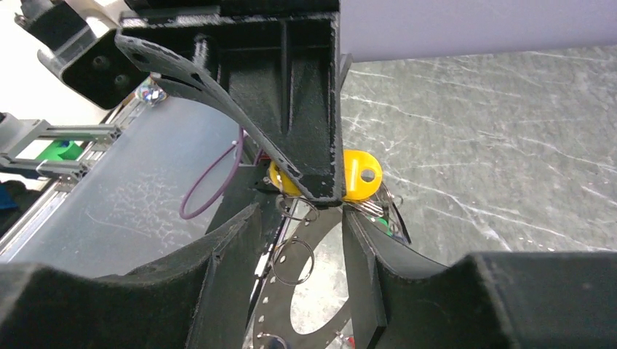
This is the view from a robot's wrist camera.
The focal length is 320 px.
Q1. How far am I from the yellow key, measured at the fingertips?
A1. approximately 3.7 centimeters

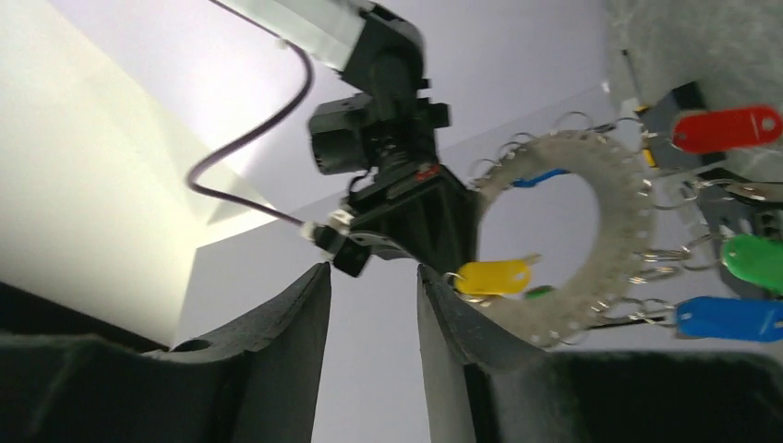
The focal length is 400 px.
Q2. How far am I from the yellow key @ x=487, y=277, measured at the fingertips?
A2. approximately 13.2 centimeters

